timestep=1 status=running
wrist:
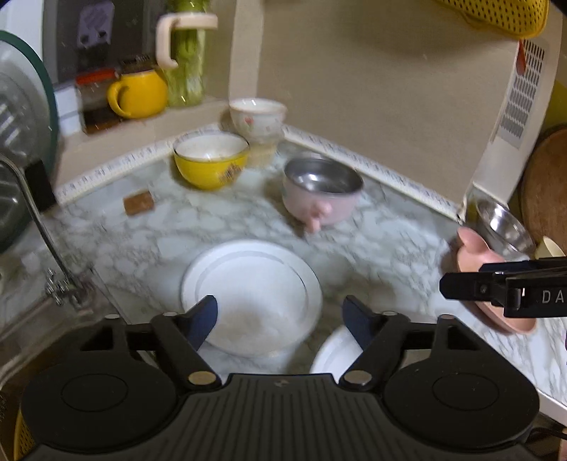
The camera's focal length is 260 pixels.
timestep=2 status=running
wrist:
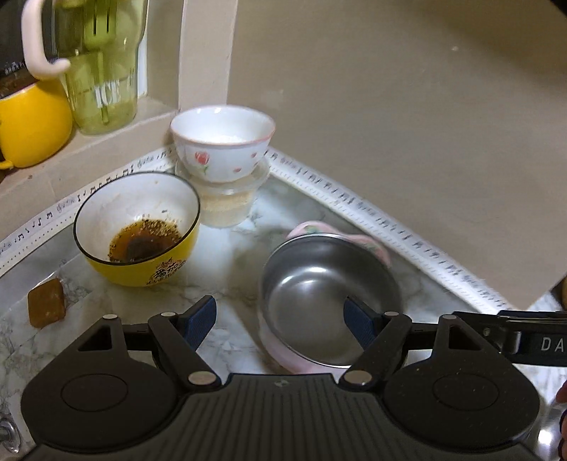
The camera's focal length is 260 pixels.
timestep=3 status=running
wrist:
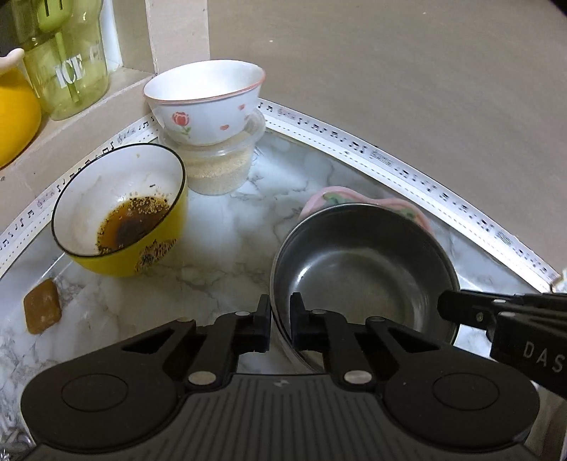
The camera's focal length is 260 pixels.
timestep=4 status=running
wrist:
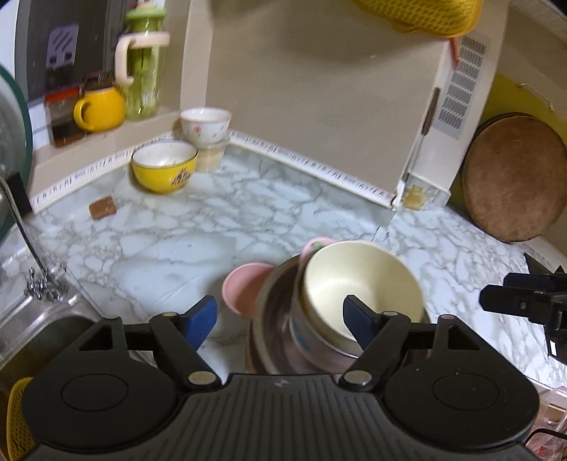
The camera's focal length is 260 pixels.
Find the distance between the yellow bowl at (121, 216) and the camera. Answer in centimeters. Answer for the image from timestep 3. 23.7
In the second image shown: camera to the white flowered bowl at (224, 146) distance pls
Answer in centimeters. 22.3
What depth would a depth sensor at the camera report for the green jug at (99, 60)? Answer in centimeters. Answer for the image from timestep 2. 17.8
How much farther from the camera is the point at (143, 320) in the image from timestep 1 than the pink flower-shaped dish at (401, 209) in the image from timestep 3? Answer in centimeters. 6.7
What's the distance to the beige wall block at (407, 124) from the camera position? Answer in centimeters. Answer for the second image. 21.0
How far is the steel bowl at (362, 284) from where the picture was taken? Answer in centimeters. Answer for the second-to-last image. 18.3
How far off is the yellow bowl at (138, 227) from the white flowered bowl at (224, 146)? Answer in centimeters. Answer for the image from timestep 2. 14.3
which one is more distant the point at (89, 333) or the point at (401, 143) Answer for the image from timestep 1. point at (401, 143)
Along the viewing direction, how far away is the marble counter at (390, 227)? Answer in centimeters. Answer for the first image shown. 42.7
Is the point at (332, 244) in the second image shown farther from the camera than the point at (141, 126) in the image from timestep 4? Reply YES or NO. NO
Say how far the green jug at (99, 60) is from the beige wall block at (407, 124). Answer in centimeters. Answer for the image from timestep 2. 31.3
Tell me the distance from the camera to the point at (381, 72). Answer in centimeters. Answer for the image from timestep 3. 17.7
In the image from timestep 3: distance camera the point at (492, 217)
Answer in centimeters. 19.1
